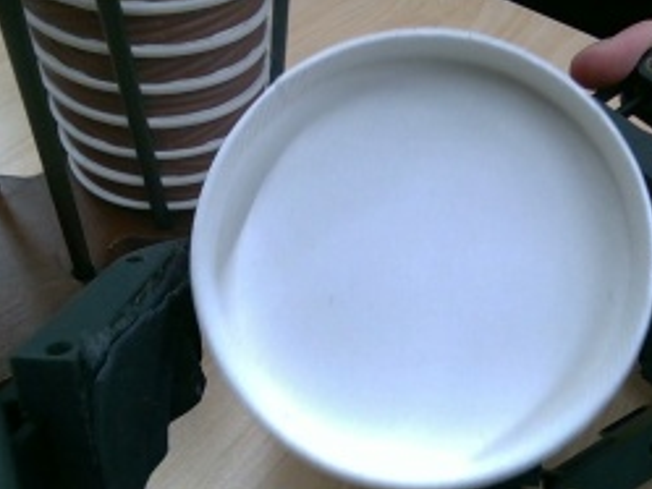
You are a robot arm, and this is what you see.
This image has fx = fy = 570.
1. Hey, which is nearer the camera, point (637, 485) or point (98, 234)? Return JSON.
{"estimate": "point (637, 485)"}
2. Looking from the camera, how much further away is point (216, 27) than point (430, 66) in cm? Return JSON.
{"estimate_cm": 10.4}
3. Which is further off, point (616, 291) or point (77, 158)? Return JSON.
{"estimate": "point (77, 158)"}
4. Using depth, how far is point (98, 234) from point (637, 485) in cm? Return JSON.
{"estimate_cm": 20.7}
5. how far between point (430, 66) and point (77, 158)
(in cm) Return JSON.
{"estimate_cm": 18.4}
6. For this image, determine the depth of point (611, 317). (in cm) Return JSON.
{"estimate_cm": 7.8}
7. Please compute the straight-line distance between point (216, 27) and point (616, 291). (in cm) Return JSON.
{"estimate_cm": 15.6}
